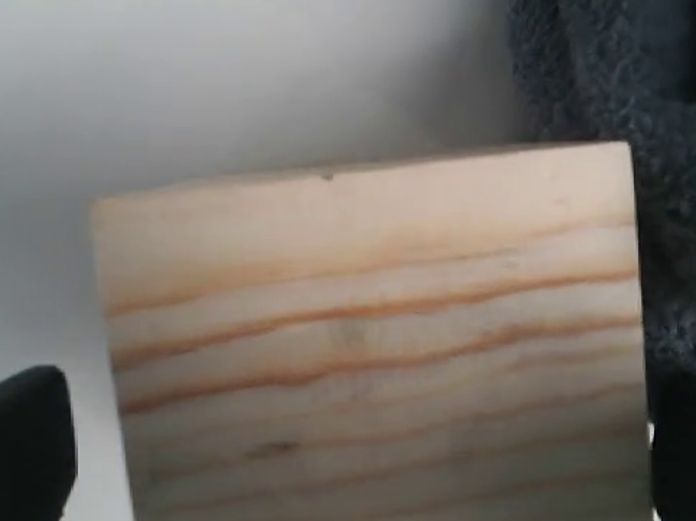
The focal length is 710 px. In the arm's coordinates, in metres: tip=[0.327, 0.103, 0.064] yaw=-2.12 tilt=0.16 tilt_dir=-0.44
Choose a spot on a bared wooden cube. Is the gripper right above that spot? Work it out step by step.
Bared wooden cube: pixel (370, 377)
Where the gripper would land: (364, 459)
Gap right in the image ≈ 0.000 m
Gap up in the image ≈ 0.020 m
Image right, in the arm's axes = (cos(yaw), sin(yaw)) = (cos(-2.12), sin(-2.12)) = (-0.522, -0.853)
Image up, in the arm's axes = (-sin(yaw), cos(yaw)) = (0.853, -0.522)
Move = gap right × image right + gap up × image up = 0.000 × (-0.522, -0.853) + 0.020 × (0.853, -0.522) = (0.017, -0.010) m
New position = tip + move = (0.327, 0.103) + (0.017, -0.010) = (0.344, 0.093) m
Length of the move = √(0.017² + (-0.010)²) = 0.01972 m
Lined up (within 0.02 m)? 0.01972 < 0.02, so yes
